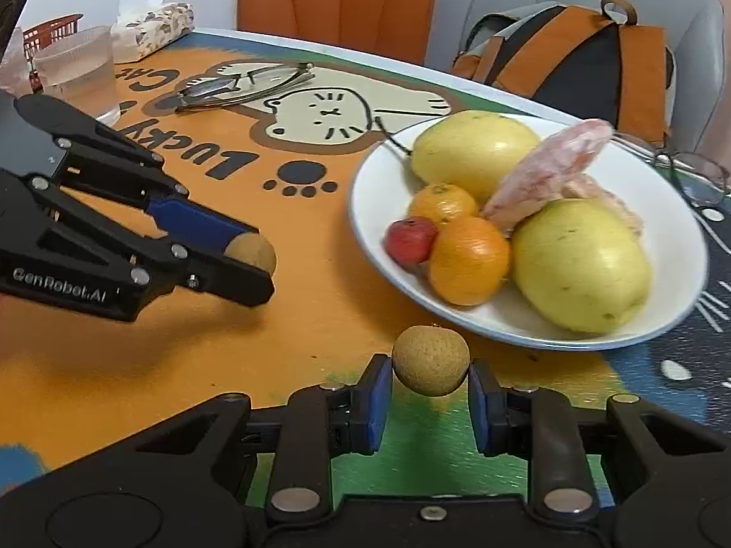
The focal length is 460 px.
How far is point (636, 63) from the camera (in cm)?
58.6
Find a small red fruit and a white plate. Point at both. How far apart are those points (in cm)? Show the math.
Small red fruit: pixel (407, 242), depth ≈ 22.3 cm
White plate: pixel (383, 188), depth ≈ 26.8 cm
Difference across the image ≈ 3.7 cm
Depth difference = 26.8 - 22.3 = 4.5 cm
Total distance = sqrt(difference across the image^2 + depth difference^2) = sqrt(3.7^2 + 4.5^2) = 5.8 cm
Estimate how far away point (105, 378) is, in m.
0.188
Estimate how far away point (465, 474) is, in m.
0.177
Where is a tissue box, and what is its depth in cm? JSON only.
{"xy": [145, 34], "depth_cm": 50.6}
